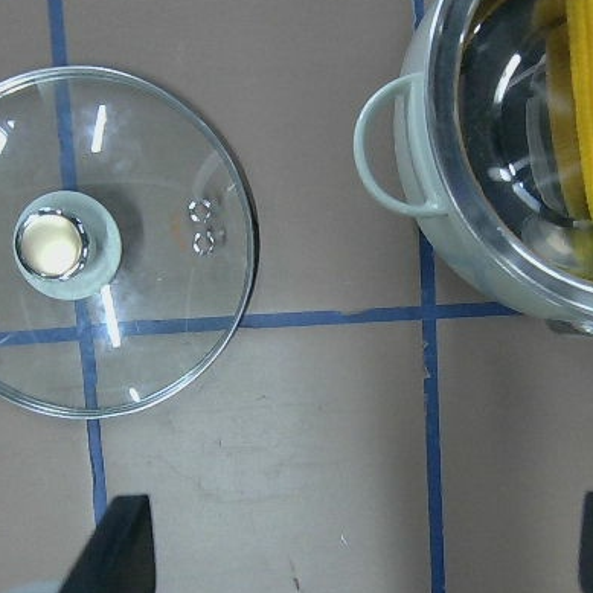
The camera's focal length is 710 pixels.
Relative to the jaws, the side-to-side position of the pot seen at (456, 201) is 2.1 in to the right.
Counting only the direction the gripper points, the pot is ahead of the jaw tips by 8.2 in.
